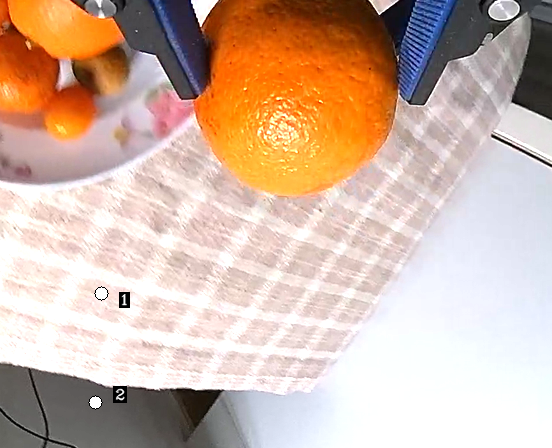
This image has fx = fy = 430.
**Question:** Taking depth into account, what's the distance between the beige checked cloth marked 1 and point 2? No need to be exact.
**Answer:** 40 centimetres

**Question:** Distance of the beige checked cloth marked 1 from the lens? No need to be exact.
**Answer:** 26 centimetres

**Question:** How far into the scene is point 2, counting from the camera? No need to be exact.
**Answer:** 56 centimetres

